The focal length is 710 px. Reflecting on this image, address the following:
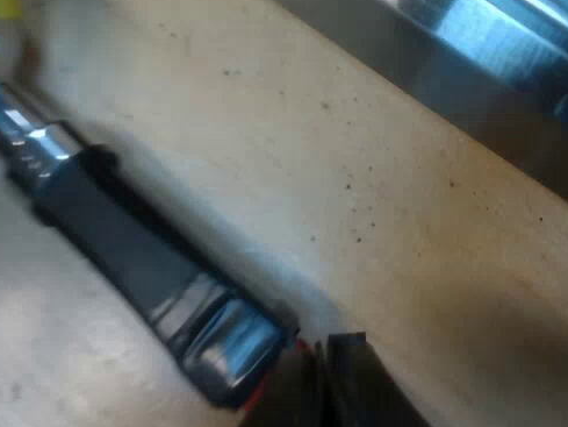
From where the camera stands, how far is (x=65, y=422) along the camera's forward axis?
7.47 inches

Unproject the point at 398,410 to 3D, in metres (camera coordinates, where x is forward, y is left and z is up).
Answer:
(0.085, -0.014, -0.024)

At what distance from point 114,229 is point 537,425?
11.8 centimetres

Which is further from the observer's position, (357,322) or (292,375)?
(357,322)

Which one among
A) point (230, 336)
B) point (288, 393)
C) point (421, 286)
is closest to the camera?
point (288, 393)

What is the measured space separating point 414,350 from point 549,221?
5.0cm

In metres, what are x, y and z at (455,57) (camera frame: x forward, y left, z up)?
(0.158, -0.038, 0.034)

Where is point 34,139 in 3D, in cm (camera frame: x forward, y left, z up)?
(17.6, 6.0, 1.8)

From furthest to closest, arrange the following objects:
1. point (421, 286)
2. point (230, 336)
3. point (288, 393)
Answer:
point (421, 286) → point (230, 336) → point (288, 393)

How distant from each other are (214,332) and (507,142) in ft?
0.28

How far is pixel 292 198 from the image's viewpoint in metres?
0.19

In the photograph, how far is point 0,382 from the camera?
0.19 meters

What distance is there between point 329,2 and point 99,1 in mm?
67

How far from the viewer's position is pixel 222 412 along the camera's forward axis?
0.615ft

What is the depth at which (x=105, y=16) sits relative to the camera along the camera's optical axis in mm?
201

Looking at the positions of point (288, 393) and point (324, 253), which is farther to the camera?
point (324, 253)

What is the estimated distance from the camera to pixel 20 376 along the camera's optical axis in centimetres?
19.2

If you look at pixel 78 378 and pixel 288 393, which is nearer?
pixel 288 393

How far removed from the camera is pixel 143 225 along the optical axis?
170 mm

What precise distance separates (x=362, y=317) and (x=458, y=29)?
77mm

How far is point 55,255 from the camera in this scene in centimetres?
19.5

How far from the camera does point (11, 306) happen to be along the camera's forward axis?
0.19 metres

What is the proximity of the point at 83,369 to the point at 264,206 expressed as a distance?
2.55 inches
